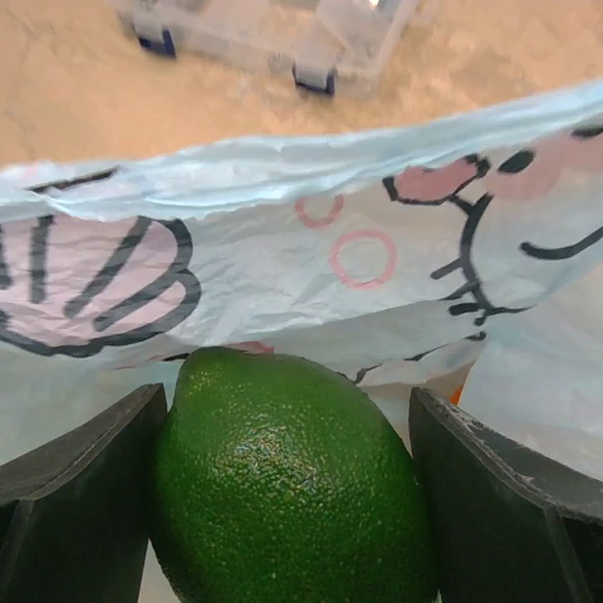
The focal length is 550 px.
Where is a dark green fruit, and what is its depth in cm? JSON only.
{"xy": [290, 521], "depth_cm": 9.7}
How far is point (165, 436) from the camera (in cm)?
11.4
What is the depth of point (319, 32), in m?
0.350
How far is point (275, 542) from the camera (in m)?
0.096
